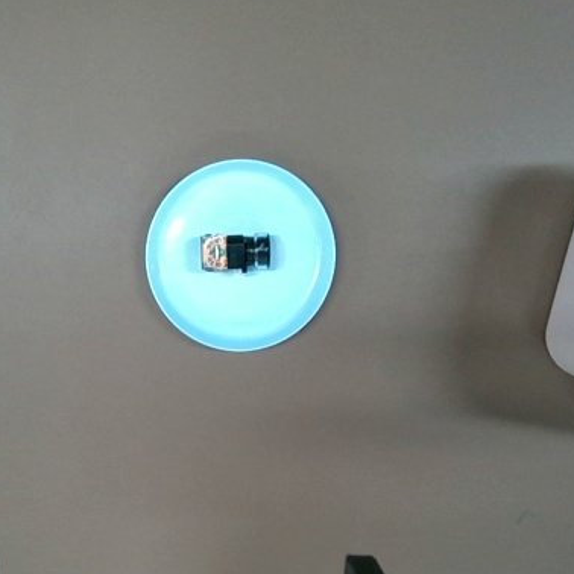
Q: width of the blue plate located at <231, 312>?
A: My estimate is 18.5 cm.
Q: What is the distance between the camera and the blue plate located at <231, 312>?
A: Close to 59.7 cm.
